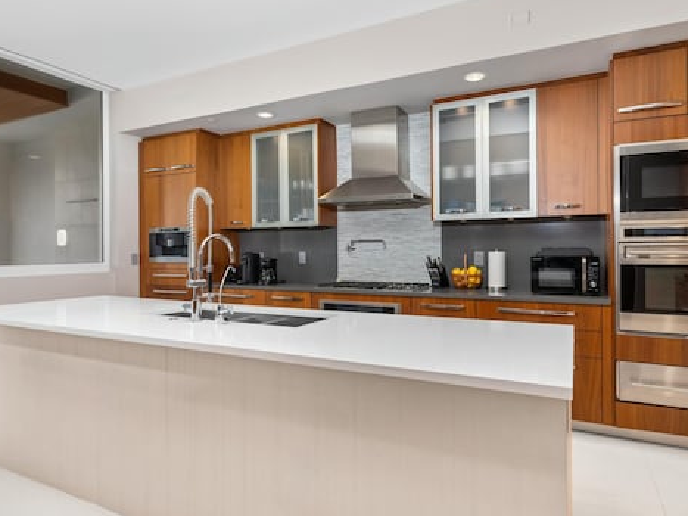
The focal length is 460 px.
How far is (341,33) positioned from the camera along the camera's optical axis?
10.6 feet

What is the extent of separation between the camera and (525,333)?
5.42 ft

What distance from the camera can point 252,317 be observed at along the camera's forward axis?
7.21 feet

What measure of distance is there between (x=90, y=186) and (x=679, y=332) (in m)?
4.78

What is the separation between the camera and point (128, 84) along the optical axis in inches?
168

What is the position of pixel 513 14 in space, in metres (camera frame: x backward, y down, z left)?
(-2.64, -1.42, -0.99)

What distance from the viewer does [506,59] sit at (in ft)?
8.93

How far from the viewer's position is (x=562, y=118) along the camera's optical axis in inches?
119

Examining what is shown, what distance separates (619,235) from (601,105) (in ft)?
2.89

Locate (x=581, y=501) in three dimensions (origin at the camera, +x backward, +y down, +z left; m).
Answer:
(-2.06, 1.10, -1.08)

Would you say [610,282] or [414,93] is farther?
[414,93]

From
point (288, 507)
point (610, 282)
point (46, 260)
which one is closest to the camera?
point (288, 507)

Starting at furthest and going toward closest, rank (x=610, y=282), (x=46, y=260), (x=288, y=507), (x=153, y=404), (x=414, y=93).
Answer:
(x=46, y=260) > (x=414, y=93) > (x=610, y=282) > (x=153, y=404) > (x=288, y=507)

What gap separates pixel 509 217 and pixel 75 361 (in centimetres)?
273

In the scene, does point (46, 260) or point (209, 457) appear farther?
point (46, 260)

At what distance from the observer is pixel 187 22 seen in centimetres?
313

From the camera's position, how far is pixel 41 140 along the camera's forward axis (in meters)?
4.05

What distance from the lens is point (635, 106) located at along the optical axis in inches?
102

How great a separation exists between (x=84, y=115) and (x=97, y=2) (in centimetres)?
176

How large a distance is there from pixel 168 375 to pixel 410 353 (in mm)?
1054

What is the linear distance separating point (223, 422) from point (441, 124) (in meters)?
2.61

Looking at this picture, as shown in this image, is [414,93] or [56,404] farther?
[414,93]

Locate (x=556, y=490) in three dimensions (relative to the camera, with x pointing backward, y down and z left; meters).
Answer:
(-1.20, 0.61, -0.56)
